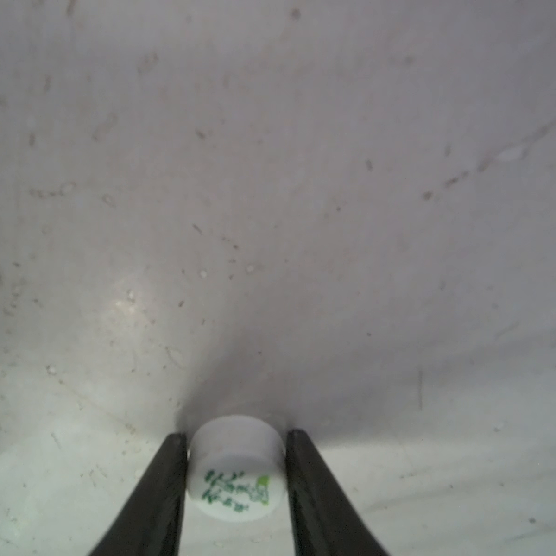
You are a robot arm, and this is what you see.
(1) How wide should I open the fingers to get around the white cap?
A. 1.4 centimeters
B. 2.7 centimeters
Solution: B
